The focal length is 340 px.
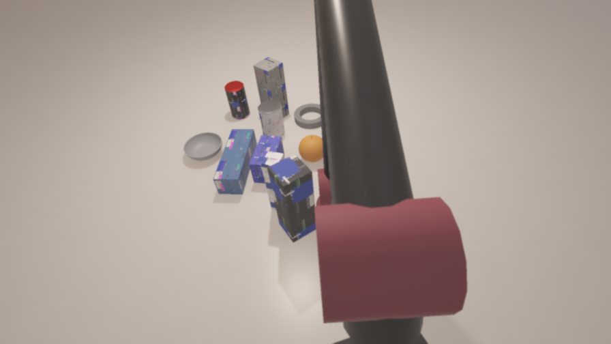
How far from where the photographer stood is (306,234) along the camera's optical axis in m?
0.860

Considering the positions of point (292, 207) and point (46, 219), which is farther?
point (46, 219)

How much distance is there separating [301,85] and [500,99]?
716mm

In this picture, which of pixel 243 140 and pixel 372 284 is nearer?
pixel 372 284

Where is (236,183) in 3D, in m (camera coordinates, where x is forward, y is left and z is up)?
(0.942, 0.188, -0.033)

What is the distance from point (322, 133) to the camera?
2.429 feet

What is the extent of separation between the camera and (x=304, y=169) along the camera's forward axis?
72.9 cm

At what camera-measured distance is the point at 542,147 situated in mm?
1017

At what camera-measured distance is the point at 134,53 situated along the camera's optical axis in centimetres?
166.1

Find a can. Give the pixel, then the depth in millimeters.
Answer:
(271, 118), 1069 millimeters

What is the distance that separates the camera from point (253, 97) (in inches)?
51.79

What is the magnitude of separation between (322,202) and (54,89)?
1.369m

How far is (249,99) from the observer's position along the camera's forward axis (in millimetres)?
1307

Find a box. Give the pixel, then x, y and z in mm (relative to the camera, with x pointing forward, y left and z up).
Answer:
(235, 162), at (977, 199, 28)

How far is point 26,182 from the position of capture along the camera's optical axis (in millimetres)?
1075

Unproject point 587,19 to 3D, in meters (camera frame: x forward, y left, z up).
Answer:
(1.566, -1.284, 0.694)

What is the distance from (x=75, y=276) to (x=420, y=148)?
989 mm

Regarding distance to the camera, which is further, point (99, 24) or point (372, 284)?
point (99, 24)

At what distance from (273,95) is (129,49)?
1023mm
